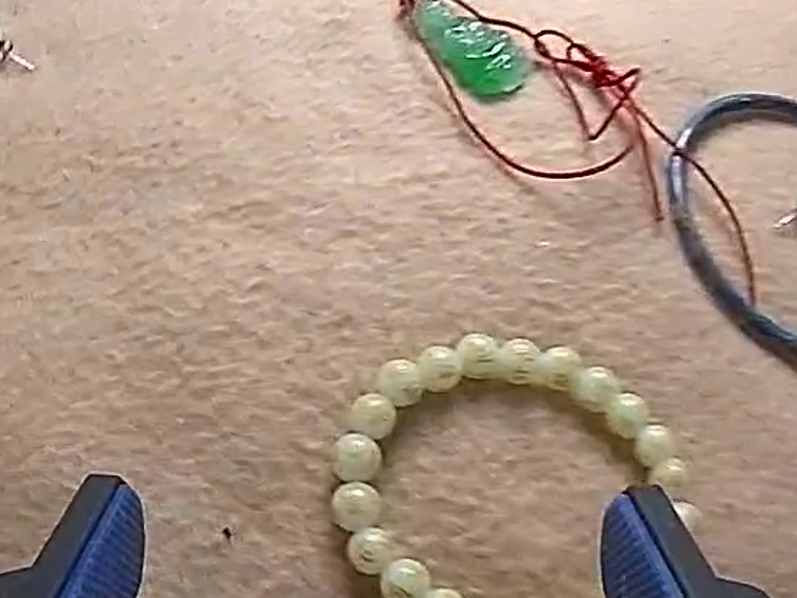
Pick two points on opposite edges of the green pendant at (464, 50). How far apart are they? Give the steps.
Physical span ≈ 3.0 cm
Edge pixels: (406, 19), (524, 83)
Span in pixels = √((524 - 406)² + (83 - 19)²) = 134 px
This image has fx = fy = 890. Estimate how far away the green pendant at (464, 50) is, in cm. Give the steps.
Distance from the camera = focal length · physical span / span in pixels = 890 · 3.0 / 134 = 19.9 cm
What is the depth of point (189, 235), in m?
0.162
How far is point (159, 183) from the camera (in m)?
0.167
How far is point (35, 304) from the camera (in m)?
0.151
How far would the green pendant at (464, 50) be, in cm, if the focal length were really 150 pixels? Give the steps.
Distance from the camera = focal length · physical span / span in pixels = 150 · 3.0 / 134 = 3.4 cm
